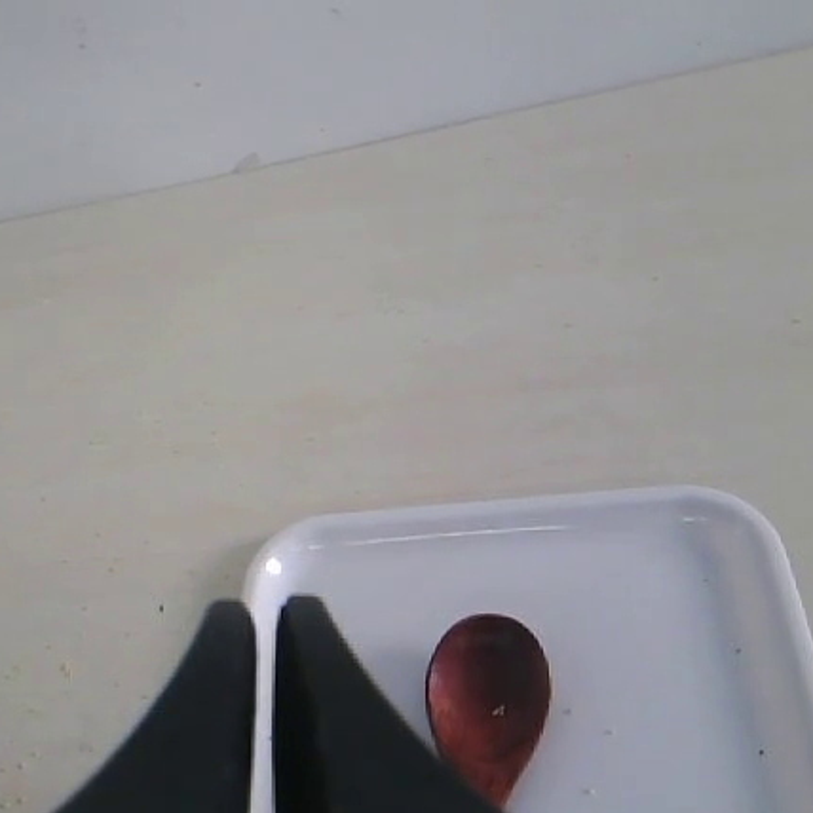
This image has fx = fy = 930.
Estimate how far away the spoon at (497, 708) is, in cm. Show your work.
Physical span ≈ 4.0 cm
Endpoints: (428, 674), (542, 730)
Span in the image = √((542 - 428)² + (730 - 674)²) = 127 px
Distance from the camera = focal length · physical span / span in the image = 930 · 4.0 / 127 = 29.3 cm
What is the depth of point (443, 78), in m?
0.56
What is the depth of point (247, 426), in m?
0.46
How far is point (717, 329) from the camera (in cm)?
41.3
